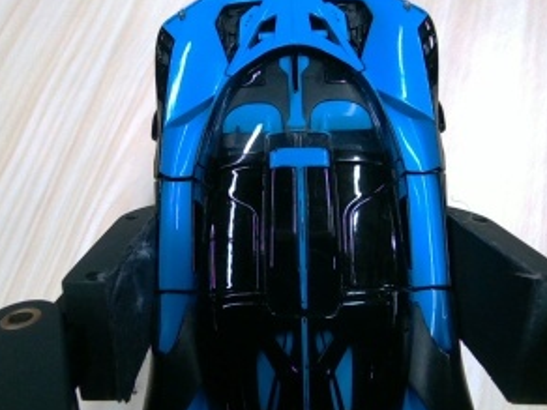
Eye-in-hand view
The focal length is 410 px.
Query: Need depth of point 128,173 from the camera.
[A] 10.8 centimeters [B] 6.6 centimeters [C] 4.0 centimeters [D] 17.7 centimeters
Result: [D]
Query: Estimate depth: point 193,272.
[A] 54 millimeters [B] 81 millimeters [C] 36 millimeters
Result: [B]
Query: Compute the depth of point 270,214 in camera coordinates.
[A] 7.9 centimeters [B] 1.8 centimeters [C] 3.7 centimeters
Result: [A]
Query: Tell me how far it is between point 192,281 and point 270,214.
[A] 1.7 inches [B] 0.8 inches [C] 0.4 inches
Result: [B]
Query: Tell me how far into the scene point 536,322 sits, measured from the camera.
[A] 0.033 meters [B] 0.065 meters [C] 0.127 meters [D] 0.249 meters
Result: [B]
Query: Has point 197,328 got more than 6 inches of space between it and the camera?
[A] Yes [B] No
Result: [B]
